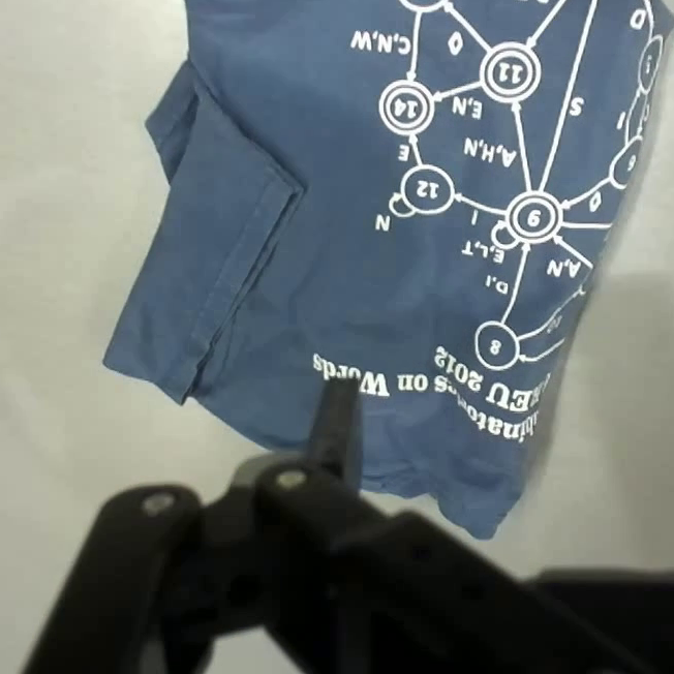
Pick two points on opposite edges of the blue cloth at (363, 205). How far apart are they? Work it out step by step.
Real span ≈ 24.7 cm
Endpoints: (159, 154), (593, 264)
Apparent span = sqrt((593 - 159)^2 + (264 - 154)^2) = 448 px
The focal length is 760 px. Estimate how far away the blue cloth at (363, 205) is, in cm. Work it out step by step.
Depth = focal length * real span / apparent span = 760 * 24.7 / 448 = 41.9 cm
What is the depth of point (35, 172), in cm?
45.8
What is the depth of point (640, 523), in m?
0.535
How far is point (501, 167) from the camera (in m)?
0.390
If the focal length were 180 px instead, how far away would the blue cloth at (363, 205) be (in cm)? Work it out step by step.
Depth = focal length * real span / apparent span = 180 * 24.7 / 448 = 9.9 cm
